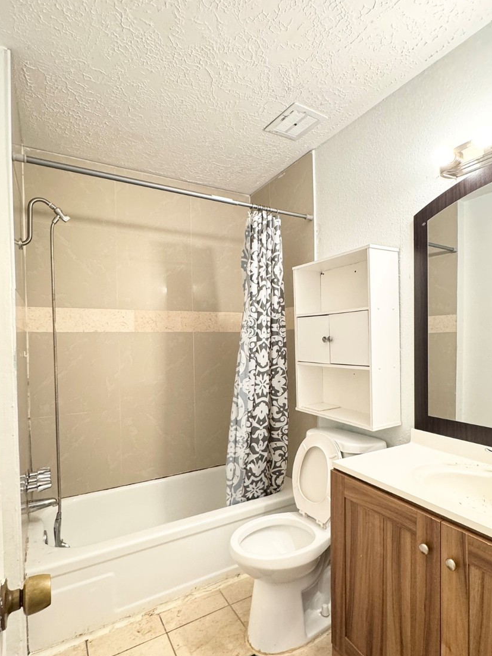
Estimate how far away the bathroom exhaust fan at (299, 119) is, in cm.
194.0
